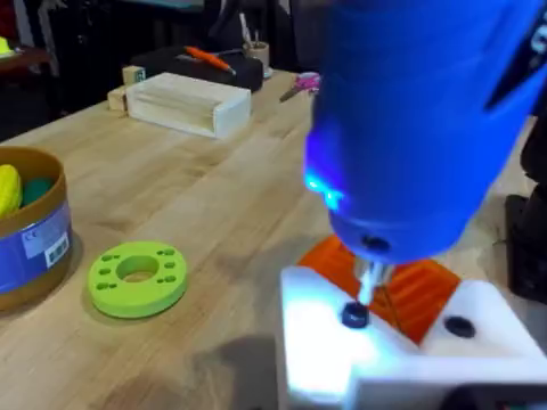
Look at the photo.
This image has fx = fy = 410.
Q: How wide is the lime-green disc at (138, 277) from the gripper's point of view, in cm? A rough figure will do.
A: 8 centimeters
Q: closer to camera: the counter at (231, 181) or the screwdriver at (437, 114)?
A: the screwdriver
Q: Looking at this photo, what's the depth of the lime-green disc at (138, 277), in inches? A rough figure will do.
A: 16 inches
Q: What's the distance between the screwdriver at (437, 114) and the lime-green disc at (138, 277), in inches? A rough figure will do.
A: 14 inches
